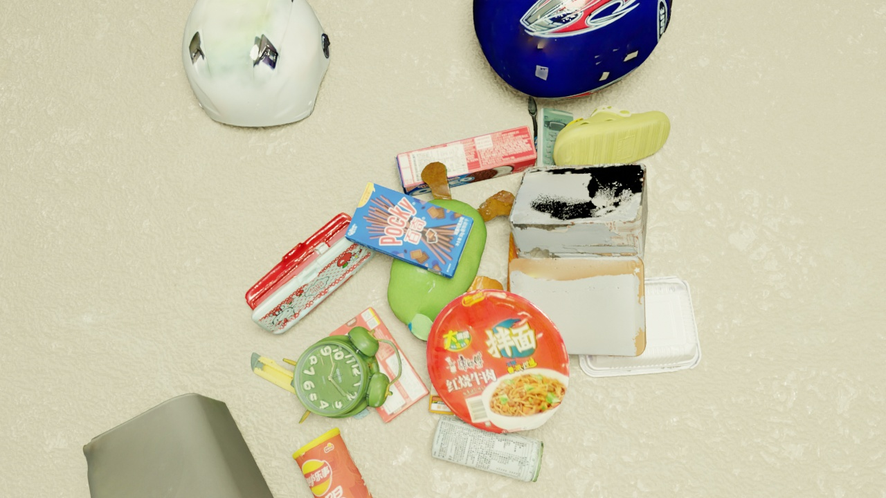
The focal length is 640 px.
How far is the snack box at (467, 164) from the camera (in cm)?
96.6
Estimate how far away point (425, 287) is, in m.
0.87
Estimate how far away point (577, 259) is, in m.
0.79
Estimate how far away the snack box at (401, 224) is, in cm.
86.1
